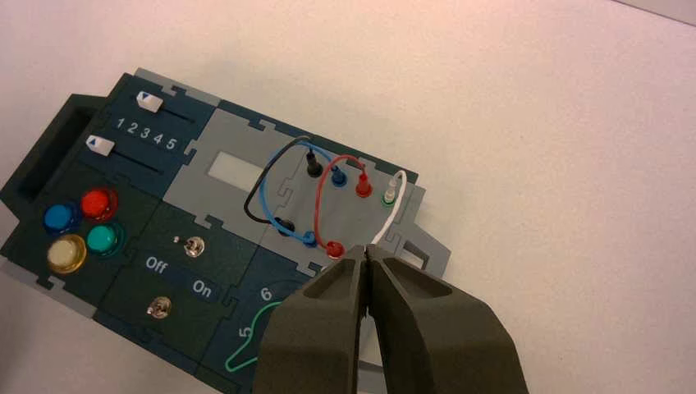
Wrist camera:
the point at [158, 170] or the point at [501, 72] nearer to camera
=> The point at [158, 170]
Looking from the camera, how much further away is the point at [244, 84] than the top slider @ [150, 100]?
=> About 115 mm
Estimate the distance from the camera to the point at [44, 327].
=> About 363 mm
